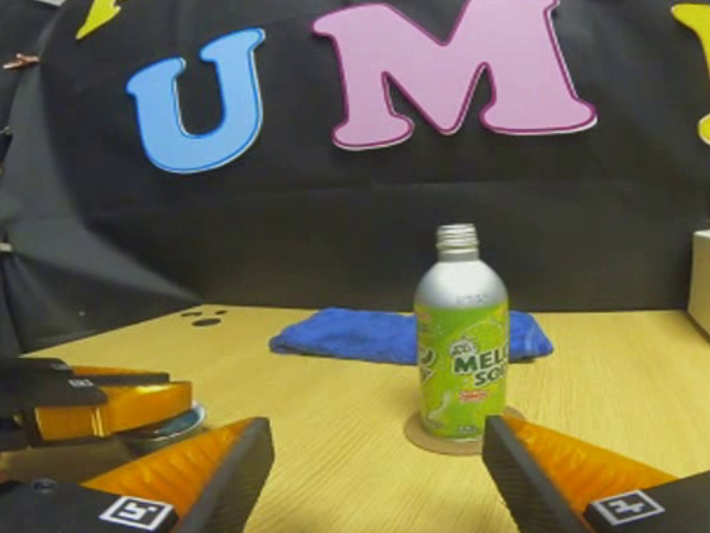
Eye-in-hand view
Q1. So how far away from us is pixel column 601, row 227 in this picture? Answer in a sentence.
A1. I'd estimate 0.526 metres.

Q2. Need depth of pixel column 600, row 342 from the camera. Tell me briefly.
A2. 0.463 metres.

Q3. Pixel column 355, row 470 is how far from the camera? Tell me briefly.
A3. Looks like 0.276 metres.

Q4. Of pixel column 138, row 140 and pixel column 447, row 169, which has the smaller depth? Answer in a sentence.
A4. That would be pixel column 447, row 169.

Q5. distance from camera to pixel column 342, row 417? Tell me briefly.
A5. Roughly 0.367 metres.

Q6. Compute the depth of pixel column 320, row 416 in camera coordinates. Tell me briefly.
A6. 0.372 metres or so.

